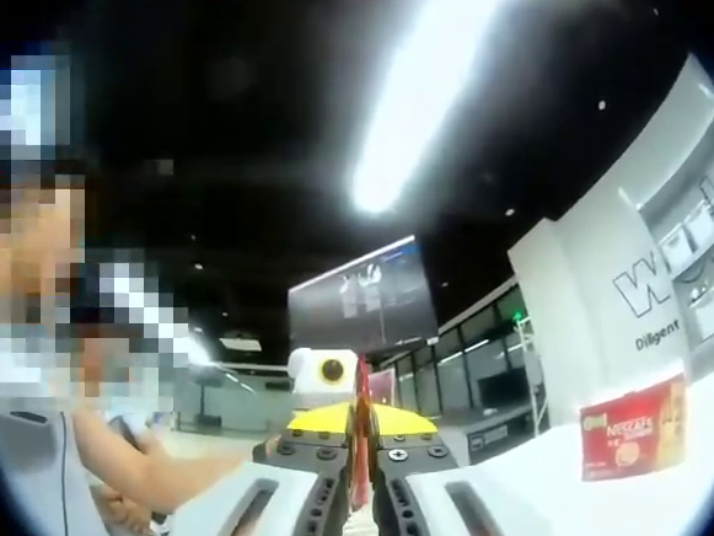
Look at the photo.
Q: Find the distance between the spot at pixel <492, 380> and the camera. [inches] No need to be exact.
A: The camera is 129 in from the spot at pixel <492, 380>.
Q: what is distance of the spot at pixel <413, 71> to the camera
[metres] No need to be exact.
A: About 1.21 m.
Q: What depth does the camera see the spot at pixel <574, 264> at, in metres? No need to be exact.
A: Roughly 1.94 m from the viewpoint.
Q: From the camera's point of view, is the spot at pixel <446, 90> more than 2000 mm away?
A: No
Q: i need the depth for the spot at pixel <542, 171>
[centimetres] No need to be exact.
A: 183 cm, roughly.
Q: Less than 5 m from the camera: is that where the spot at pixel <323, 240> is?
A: Yes
